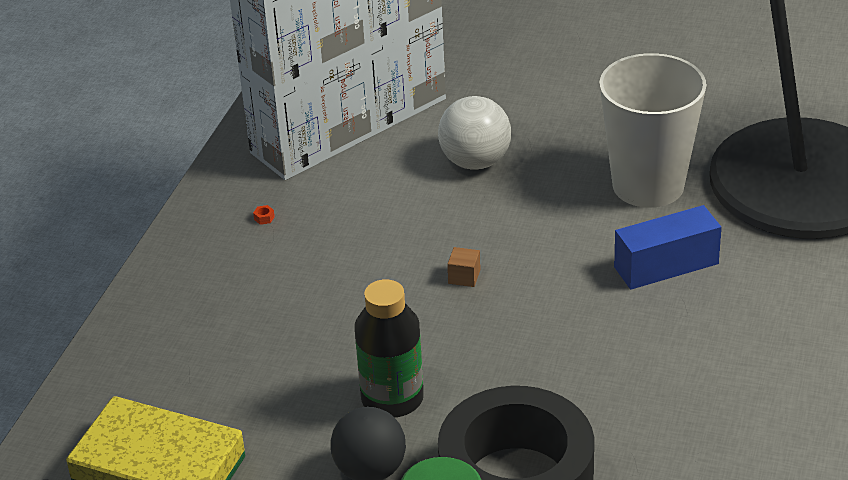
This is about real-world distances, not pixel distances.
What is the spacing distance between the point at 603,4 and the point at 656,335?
1.648ft

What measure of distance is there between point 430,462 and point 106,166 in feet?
5.323

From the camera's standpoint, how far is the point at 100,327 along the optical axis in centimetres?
151.9

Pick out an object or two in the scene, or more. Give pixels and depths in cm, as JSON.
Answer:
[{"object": "block", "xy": [667, 247], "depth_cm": 151.1}, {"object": "bottle", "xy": [389, 351], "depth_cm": 137.7}]

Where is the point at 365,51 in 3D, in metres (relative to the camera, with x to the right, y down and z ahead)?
(-0.053, -0.171, 1.647)

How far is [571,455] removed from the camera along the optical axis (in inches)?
51.86

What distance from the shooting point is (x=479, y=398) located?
4.483ft

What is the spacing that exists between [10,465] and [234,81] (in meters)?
1.577

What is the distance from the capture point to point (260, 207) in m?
1.620

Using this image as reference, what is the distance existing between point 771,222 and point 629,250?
14.4cm

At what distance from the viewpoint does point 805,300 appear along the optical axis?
1.506 meters

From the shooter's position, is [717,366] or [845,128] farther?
[845,128]

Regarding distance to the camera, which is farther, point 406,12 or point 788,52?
point 406,12

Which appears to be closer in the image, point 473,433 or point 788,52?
point 473,433

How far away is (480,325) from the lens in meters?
1.500

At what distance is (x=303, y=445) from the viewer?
4.604ft

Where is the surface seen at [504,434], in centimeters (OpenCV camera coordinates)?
(6.1, 14.8, 138.0)

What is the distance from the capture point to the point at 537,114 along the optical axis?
1.725 meters
